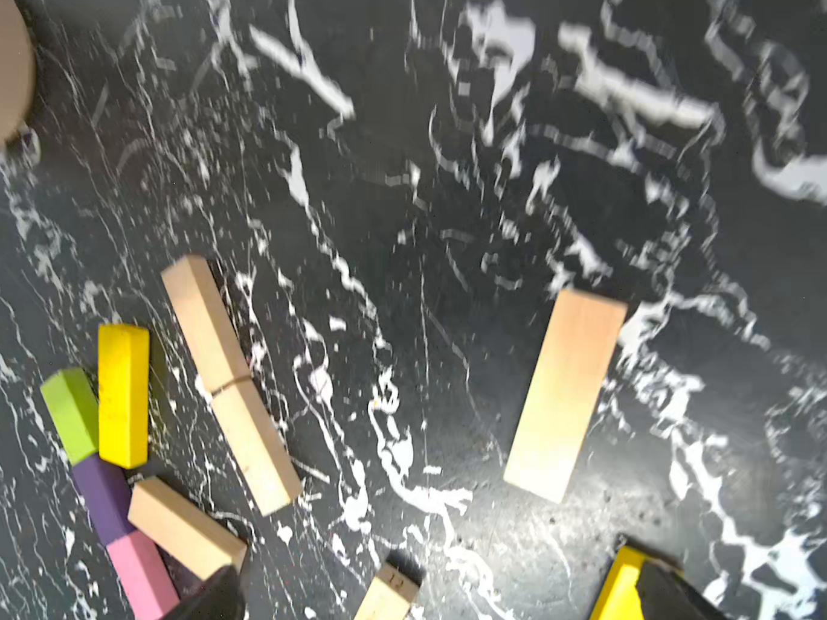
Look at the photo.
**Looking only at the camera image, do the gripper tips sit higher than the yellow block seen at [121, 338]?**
No.

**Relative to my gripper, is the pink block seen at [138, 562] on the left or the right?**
From the hand's current position, the pink block seen at [138, 562] is to the left.

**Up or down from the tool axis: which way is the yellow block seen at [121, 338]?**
For pointing at the yellow block seen at [121, 338], the required vertical shift in gripper coordinates is down.

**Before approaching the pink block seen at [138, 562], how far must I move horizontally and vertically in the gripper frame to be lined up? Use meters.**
The in-plane displacement from the gripper axis to the pink block seen at [138, 562] amounts to 0.226m left and 0.172m down.

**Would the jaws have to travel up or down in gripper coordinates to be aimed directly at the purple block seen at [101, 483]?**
In gripper coordinates, pointing straight at the purple block seen at [101, 483] requires the gripper to move down.

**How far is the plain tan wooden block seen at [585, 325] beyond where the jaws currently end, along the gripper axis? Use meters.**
Measured along the approach axis, the fingertips are short of the plain tan wooden block seen at [585, 325] by 0.102m.

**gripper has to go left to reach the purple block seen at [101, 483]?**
yes

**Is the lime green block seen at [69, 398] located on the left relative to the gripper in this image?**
yes

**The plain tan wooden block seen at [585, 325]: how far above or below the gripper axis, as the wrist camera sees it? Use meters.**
Viewed through the wrist-mounted camera, the plain tan wooden block seen at [585, 325] is displaced vertically from the gripper's boresight by 0.019m up.

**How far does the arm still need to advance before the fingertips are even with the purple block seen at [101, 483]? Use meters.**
Measured along the approach axis, the fingertips are short of the purple block seen at [101, 483] by 0.163m.

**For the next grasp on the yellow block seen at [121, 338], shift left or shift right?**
Aligning the TCP with the yellow block seen at [121, 338] requires a shift to the left.

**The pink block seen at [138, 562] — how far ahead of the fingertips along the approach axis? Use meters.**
Projected onto the approach axis, the distance from the fingertips to the pink block seen at [138, 562] comes to 0.138m.

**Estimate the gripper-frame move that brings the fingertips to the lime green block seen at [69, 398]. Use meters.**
Using the gripper's own axes, the move from the fingertips to the lime green block seen at [69, 398] is 0.278m left, 0.072m down and 0.188m forward.

